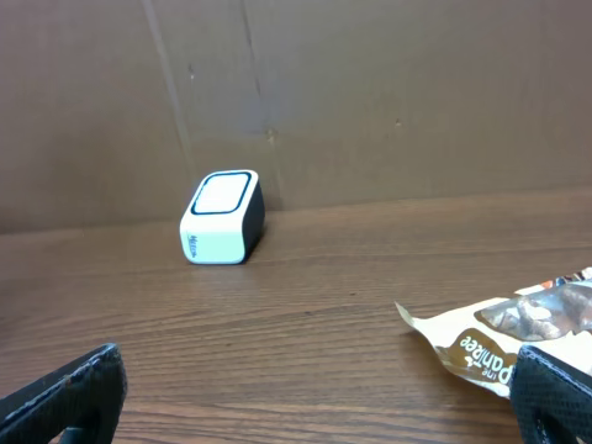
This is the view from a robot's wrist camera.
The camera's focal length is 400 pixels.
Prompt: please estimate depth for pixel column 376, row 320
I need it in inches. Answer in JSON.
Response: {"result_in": 15}

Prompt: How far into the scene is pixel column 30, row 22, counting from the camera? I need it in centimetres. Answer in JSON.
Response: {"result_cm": 62}

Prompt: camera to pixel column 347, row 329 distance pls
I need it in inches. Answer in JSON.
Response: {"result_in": 15}

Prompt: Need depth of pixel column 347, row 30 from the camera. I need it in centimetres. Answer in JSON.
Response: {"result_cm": 53}

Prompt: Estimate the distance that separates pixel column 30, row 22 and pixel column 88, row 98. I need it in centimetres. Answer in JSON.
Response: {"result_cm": 13}

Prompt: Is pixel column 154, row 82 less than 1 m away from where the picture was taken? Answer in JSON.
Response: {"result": true}

